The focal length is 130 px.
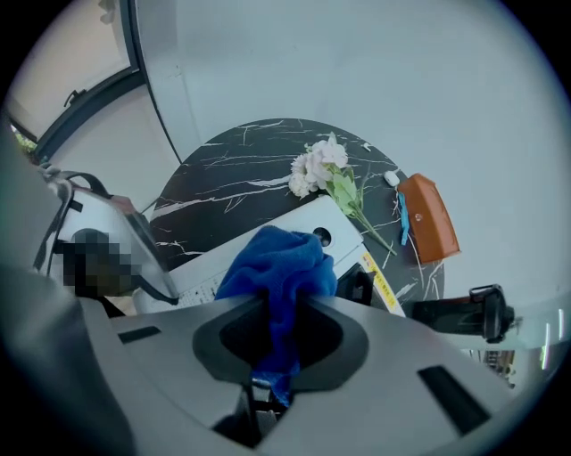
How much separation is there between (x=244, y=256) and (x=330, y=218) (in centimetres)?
10.3

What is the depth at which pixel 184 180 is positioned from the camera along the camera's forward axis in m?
0.23

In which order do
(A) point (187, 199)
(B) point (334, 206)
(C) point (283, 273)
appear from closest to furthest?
(C) point (283, 273)
(B) point (334, 206)
(A) point (187, 199)

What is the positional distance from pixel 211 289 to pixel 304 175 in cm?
21.6

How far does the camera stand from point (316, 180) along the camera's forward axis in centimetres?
22.5

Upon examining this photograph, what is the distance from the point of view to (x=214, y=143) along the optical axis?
0.943 feet

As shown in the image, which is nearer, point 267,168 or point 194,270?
point 194,270

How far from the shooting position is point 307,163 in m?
0.22

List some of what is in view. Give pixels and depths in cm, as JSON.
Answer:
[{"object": "blue cloth", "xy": [281, 263], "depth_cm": 9.6}]

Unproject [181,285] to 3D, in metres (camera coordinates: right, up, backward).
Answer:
(-0.096, -0.055, -0.099)

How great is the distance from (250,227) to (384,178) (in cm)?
41.9

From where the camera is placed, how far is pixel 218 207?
0.736 feet

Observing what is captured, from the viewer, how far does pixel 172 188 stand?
0.22 meters

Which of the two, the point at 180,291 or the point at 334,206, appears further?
the point at 334,206

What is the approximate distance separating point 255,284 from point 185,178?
0.28m

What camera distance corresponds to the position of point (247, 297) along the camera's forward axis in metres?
0.09

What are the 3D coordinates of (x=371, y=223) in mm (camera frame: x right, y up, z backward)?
(192, 6, -276)

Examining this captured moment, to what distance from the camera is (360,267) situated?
13.7 cm
